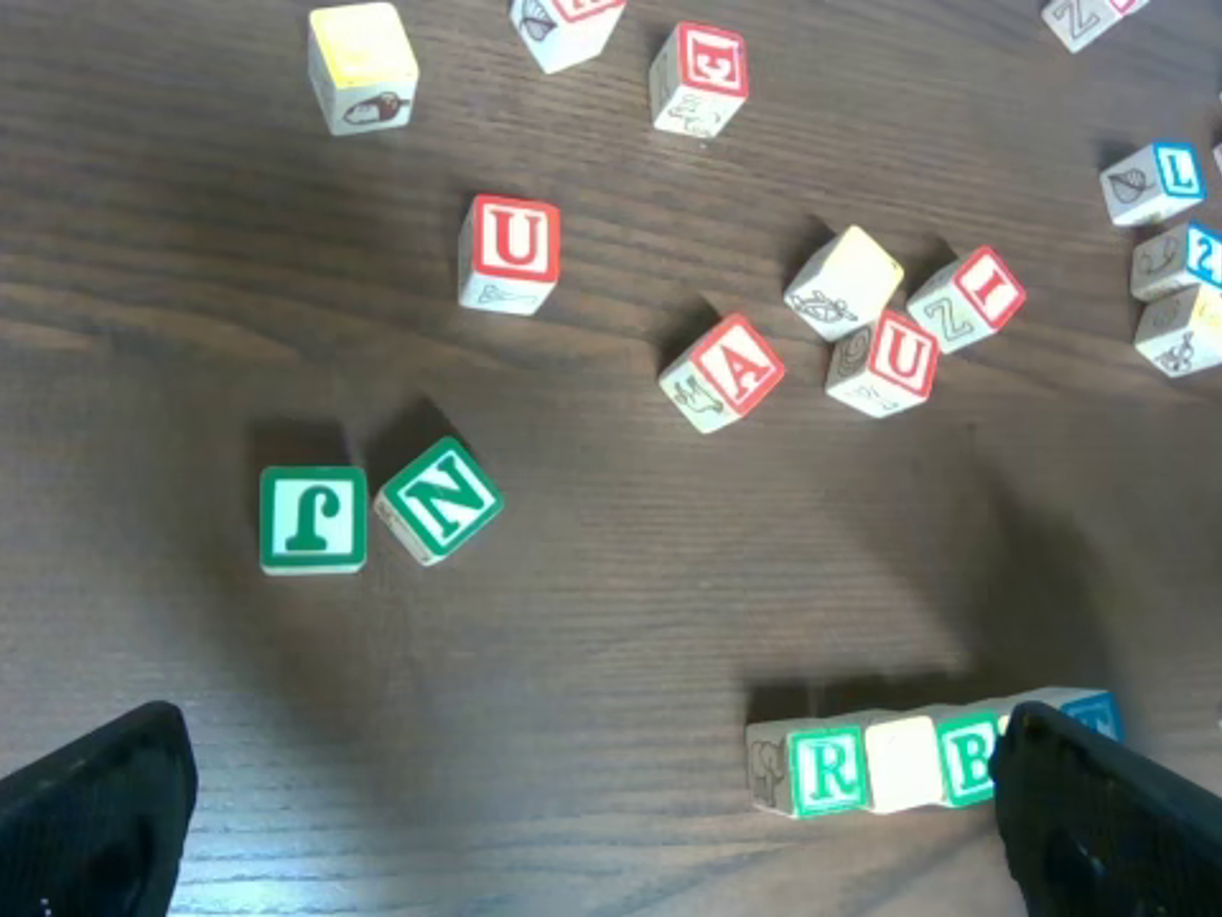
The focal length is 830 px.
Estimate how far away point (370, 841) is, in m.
0.263
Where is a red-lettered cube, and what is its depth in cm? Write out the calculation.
Location: (510, 245)
Edges: (509, 199), (509, 312)
Apparent size = 312 - 199 = 113 px
Real size: about 3.9 cm
Distance from the camera = focal length * real size / apparent size = 830 * 3.9 / 113 = 28.6 cm
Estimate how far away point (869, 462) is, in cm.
35.4
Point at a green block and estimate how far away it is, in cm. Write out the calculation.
Location: (311, 497)
Edges: (260, 520), (365, 520)
Apparent size = 365 - 260 = 105 px
Real size: about 3.0 cm
Distance from the camera = focal length * real size / apparent size = 830 * 3.0 / 105 = 23.7 cm
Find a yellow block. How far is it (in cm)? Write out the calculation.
Location: (372, 62)
Edges: (321, 49), (405, 39)
Apparent size = sqrt((405 - 321)^2 + (49 - 39)^2) = 85 px
Real size: about 2.9 cm
Distance from the camera = focal length * real size / apparent size = 830 * 2.9 / 85 = 28.3 cm
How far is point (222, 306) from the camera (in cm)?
28.1
